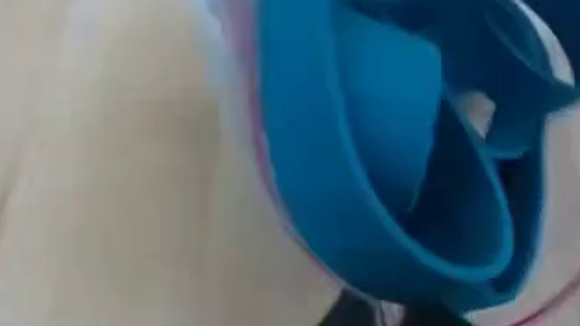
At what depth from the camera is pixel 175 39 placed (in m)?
0.175

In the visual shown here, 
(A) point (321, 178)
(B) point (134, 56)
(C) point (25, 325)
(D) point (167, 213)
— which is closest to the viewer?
(A) point (321, 178)

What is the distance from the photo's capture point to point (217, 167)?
0.518ft

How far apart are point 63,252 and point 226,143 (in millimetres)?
50

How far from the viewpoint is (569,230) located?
0.190 metres

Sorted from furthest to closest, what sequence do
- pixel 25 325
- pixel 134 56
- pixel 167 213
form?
pixel 134 56
pixel 167 213
pixel 25 325

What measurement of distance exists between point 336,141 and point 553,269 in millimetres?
115

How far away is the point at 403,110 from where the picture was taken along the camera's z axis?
4.27 inches

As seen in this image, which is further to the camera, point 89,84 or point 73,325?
point 89,84

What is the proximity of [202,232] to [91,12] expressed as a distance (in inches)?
2.74

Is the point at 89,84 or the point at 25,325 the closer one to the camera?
the point at 25,325

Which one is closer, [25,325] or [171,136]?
[25,325]

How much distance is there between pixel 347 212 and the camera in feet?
0.326

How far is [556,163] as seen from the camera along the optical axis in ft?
0.671

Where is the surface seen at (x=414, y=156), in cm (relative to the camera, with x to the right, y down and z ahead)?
(2.3, -0.1, 10.9)

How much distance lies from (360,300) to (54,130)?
0.090 metres

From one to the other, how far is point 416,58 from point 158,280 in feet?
0.245

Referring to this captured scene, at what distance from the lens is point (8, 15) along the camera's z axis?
0.161m

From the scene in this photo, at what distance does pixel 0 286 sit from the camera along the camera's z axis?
126 mm

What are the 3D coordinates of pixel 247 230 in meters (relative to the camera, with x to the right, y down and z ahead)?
(-0.010, 0.017, 0.151)

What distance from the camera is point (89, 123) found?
0.152 metres

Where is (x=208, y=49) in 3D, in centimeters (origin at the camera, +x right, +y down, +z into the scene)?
(-2.3, -3.2, 17.8)
